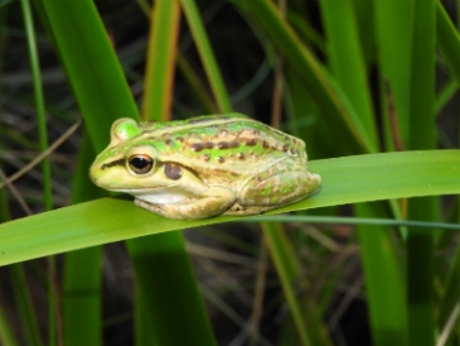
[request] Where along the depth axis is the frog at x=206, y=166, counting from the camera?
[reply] 252 mm.
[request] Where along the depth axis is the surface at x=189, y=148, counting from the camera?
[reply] 248 mm.
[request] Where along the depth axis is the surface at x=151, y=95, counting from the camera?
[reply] 271 mm.
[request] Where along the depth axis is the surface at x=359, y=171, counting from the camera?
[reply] 222 mm.
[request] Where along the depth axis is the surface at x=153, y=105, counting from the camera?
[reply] 269 mm.
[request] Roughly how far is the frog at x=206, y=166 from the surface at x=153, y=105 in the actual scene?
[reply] 29 mm.
